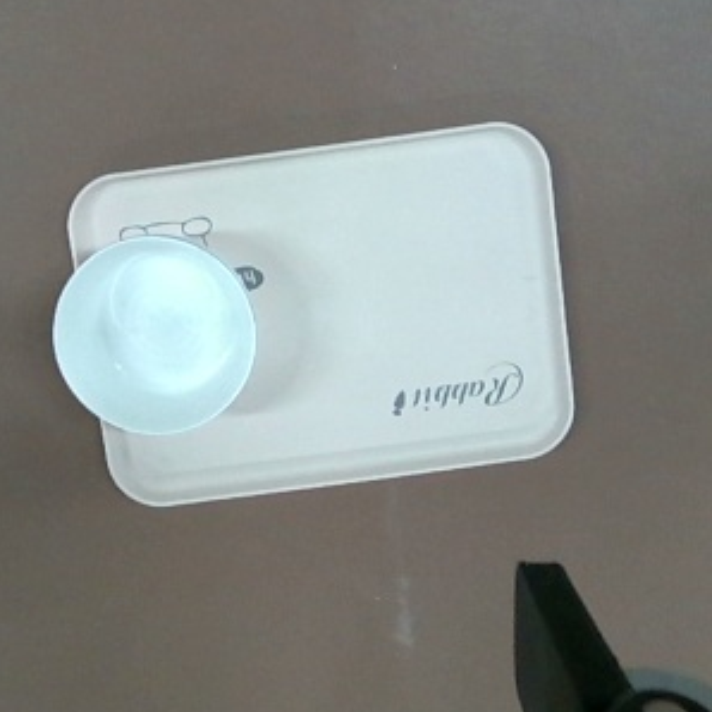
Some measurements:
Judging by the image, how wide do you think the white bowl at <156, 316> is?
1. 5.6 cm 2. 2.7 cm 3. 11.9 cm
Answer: 3
